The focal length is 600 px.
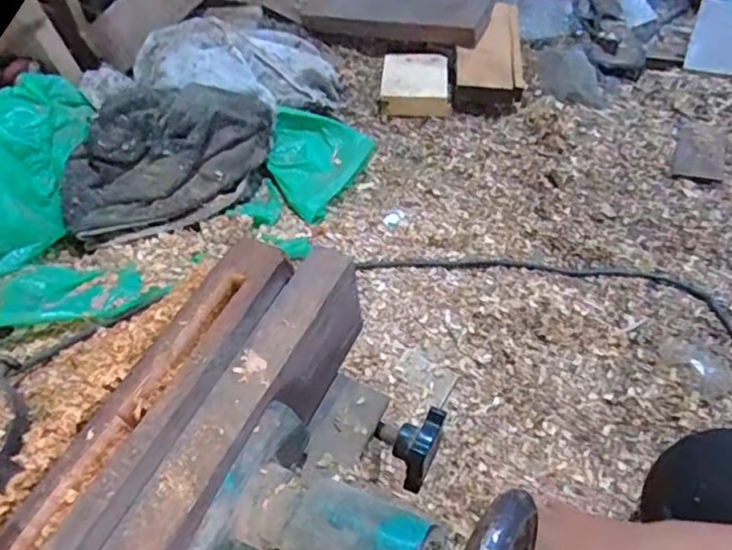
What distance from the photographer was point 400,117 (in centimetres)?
92.7

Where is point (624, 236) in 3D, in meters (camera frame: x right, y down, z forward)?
(0.324, -0.047, 0.745)

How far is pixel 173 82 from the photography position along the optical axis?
2.359 feet

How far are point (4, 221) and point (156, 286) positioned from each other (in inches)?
5.82

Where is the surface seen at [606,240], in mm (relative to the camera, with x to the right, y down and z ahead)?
(297, -43, 733)

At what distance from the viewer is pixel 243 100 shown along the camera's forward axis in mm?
731

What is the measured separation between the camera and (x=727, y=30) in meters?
1.004

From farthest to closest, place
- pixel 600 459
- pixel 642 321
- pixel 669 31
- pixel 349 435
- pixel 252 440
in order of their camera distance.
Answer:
pixel 669 31 → pixel 642 321 → pixel 600 459 → pixel 349 435 → pixel 252 440

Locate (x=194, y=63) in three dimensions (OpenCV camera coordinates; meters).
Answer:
(-0.204, -0.251, 0.731)

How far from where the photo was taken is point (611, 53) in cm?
99.5

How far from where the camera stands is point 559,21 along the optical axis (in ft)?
3.602

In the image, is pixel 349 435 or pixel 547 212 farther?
pixel 547 212

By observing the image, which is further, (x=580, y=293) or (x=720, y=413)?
(x=580, y=293)

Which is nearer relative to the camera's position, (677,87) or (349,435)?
(349,435)

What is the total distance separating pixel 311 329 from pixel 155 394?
0.309ft

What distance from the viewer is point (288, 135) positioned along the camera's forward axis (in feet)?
2.622

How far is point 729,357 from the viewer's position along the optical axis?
61.2 cm

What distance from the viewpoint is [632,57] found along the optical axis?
1005 millimetres

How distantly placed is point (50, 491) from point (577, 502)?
437mm

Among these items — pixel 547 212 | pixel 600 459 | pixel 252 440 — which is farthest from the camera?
pixel 547 212

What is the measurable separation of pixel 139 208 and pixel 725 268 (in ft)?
2.200

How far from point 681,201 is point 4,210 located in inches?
30.94

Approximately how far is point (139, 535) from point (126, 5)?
85.6 centimetres
